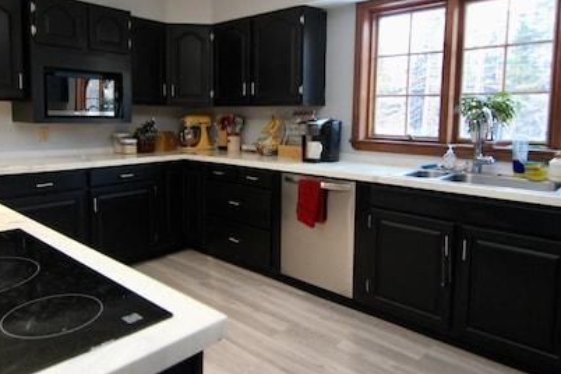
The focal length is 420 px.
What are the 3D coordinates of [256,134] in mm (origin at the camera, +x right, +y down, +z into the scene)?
(-245, -514, 4069)

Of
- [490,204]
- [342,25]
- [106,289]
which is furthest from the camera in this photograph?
[342,25]

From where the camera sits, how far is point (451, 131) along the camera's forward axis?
300cm

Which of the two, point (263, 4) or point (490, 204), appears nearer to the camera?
point (490, 204)

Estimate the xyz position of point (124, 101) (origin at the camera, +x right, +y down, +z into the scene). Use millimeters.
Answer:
(-1320, -727, 3444)

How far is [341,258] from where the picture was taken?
2.87 m

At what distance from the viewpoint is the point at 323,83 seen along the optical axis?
11.4ft

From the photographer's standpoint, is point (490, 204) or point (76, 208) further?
point (76, 208)

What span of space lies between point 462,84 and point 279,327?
6.57 feet

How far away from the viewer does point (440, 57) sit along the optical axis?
9.95 feet

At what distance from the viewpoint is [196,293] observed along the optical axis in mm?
2969

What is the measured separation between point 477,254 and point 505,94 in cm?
104

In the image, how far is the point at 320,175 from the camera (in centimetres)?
286

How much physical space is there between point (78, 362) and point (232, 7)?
364 centimetres

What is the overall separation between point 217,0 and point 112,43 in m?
1.14

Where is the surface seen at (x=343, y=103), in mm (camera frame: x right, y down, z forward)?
(505, -679, 3430)

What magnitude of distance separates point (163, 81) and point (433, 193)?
8.48ft

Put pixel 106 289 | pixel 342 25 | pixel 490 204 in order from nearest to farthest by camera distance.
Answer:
1. pixel 106 289
2. pixel 490 204
3. pixel 342 25

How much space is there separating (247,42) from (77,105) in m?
1.50

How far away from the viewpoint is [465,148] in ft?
9.62

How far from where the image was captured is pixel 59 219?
2.94 meters

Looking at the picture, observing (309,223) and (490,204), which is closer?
(490,204)

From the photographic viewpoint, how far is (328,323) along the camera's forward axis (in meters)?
2.68
